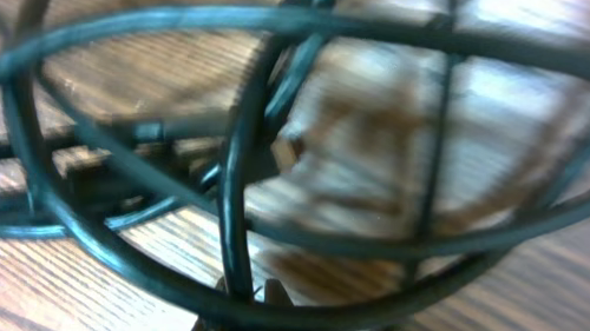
Check whether the distance from the camera to point (373, 130) exceeds 0.22 meters. Answer: No
Check whether the distance from the camera to point (31, 296) exceeds 0.07 meters. Answer: Yes
Check whether the distance from the camera to point (70, 303) exceeds 0.07 meters. Answer: Yes
Check whether the distance from the camera to point (574, 214) exceeds 0.05 meters. Answer: Yes
Check whether the distance from the camera to point (407, 193) exceeds 0.046 meters. Answer: Yes
Check whether the distance from the camera to point (17, 22) exceeds 0.093 meters. Answer: Yes
